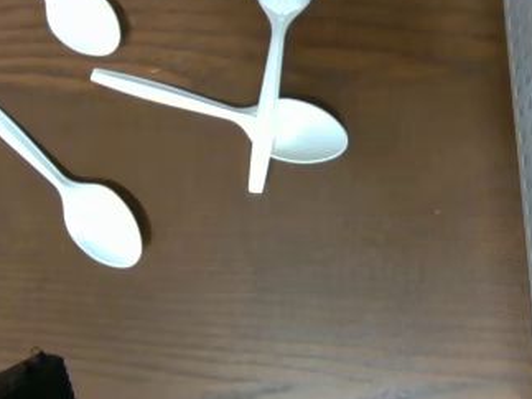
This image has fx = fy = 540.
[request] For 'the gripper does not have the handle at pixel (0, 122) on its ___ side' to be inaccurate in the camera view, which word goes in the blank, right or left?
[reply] Left
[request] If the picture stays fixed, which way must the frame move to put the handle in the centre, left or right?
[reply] Left
